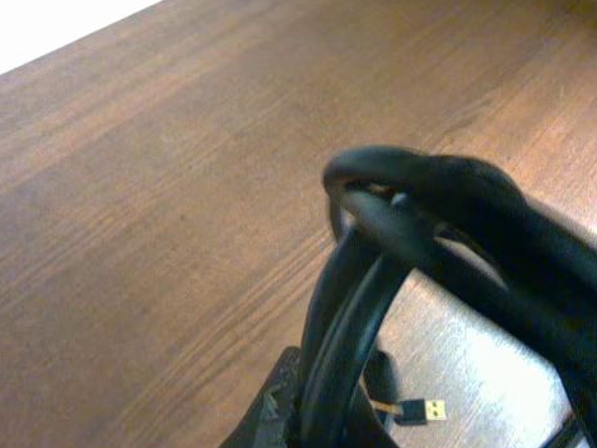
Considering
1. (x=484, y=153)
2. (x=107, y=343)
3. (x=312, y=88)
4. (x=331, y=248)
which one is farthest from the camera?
(x=312, y=88)

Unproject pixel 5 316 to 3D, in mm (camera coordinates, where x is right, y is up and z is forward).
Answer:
(-240, -76, 350)

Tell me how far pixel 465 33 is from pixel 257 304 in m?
0.506

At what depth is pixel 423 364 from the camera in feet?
1.154

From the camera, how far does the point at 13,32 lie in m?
0.465

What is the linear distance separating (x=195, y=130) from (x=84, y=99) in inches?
5.15

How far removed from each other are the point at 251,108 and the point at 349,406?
455 mm

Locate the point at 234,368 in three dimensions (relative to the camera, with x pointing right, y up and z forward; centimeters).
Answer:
(-5.2, -11.8, 34.1)

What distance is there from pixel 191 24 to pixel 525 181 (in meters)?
0.467

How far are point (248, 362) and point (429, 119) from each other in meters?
0.353

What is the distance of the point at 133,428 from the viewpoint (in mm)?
314

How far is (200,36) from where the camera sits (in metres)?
0.543

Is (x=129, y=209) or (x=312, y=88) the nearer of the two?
(x=129, y=209)

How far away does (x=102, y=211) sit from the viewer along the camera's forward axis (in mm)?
404

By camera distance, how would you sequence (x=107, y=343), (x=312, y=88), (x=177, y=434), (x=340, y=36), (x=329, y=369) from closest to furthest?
(x=329, y=369) < (x=177, y=434) < (x=107, y=343) < (x=312, y=88) < (x=340, y=36)

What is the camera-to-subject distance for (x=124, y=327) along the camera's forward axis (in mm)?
351

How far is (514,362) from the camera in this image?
36.0 cm

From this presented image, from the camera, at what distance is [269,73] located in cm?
51.9

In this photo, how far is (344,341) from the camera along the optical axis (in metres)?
0.077

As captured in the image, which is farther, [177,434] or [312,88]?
[312,88]

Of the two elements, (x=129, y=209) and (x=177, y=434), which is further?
(x=129, y=209)

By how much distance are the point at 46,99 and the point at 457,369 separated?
0.508 metres

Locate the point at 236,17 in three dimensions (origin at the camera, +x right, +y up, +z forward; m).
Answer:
(-0.085, 0.284, 0.569)
